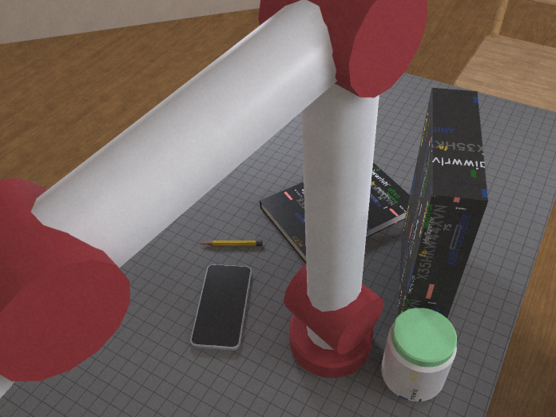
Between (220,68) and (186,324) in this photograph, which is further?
(186,324)

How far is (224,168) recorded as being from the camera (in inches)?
14.71

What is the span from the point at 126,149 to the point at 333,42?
16.0 centimetres

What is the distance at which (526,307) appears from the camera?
1.783 meters

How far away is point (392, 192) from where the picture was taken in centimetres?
96.9

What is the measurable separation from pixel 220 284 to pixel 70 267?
0.554m

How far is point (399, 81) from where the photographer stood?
1246 millimetres

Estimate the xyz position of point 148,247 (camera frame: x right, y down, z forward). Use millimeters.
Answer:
(-213, 64, 917)

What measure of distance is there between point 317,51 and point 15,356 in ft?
0.883

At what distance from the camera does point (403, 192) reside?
38.16 inches

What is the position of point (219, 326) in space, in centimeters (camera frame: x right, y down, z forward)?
(-8.4, 16.9, 79.7)

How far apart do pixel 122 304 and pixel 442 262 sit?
42.2cm

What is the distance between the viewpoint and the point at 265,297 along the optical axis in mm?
841

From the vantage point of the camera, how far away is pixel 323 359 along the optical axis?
727mm

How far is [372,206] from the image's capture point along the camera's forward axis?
94.6 centimetres

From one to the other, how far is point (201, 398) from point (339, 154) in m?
0.412

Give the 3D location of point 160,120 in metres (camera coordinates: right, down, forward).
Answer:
(-0.075, -0.056, 0.357)

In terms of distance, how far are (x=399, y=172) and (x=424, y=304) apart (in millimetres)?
367

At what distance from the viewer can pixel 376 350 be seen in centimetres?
77.3
